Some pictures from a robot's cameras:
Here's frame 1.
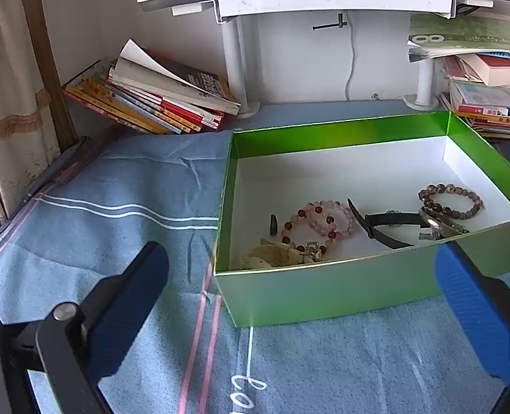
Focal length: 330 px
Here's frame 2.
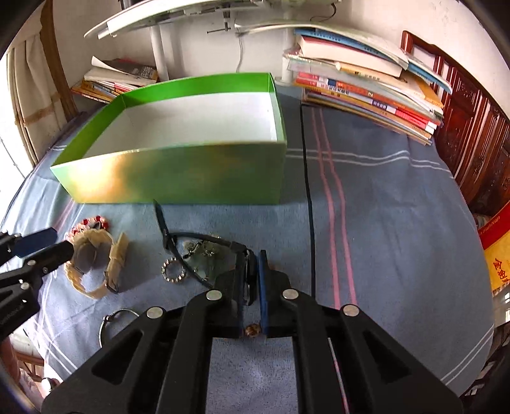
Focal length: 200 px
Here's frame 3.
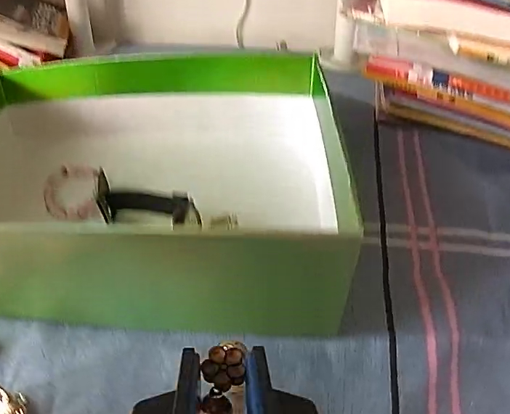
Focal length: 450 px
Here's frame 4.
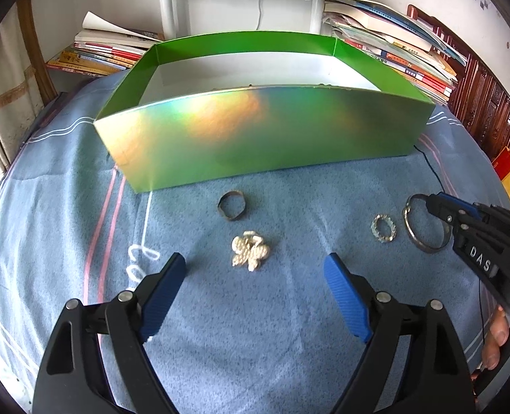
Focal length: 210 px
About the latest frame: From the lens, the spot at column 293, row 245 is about 132 mm away.
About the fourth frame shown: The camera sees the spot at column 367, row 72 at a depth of 202 mm.
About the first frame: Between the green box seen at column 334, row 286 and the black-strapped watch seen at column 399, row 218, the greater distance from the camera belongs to the black-strapped watch.
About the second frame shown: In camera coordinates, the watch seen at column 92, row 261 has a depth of 154 mm.
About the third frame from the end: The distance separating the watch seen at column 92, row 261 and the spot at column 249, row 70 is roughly 583 mm.
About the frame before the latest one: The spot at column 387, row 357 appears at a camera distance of 216 mm.
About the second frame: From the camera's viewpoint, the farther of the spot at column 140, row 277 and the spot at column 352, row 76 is the spot at column 352, row 76.
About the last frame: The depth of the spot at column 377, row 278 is 118 mm.
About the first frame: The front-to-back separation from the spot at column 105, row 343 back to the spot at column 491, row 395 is 90 mm.
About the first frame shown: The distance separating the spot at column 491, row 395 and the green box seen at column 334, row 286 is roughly 154 mm.
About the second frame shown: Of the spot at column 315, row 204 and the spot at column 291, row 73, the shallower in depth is the spot at column 315, row 204.
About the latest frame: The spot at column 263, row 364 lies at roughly 91 mm from the camera.
